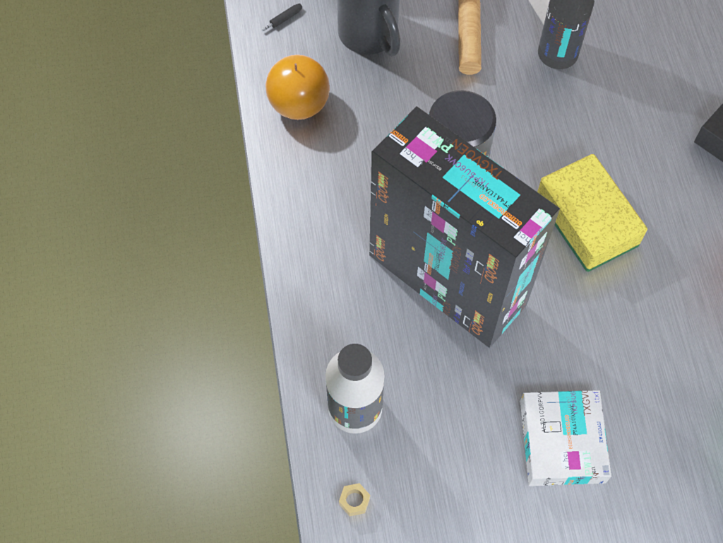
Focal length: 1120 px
### What depth would a depth sensor at the camera report for the bottle at (354, 389)? Report lengths in m. Number only.
0.99

### Which is farther away in this picture, the box at (565, 438) or the plug at (284, 16)?
plug

### I'd like to know the distance between the box at (565, 438) and the bottle at (354, 389). Report lengths in m. Number only.
0.21

### How far is point (580, 423) from where the picture was taken? Report lengths in m. Number only.
1.06

### If I'm looking through this camera, how far away is point (609, 183)? Report lengths in m. Number only.
1.15

### Is the distance from the camera to point (421, 245) greater than the distance to point (243, 21)?
No

### What's the as-the-crow-flies distance from the sponge at (592, 213) to the plug at (284, 16)? Report lengths in m. Number only.
0.42

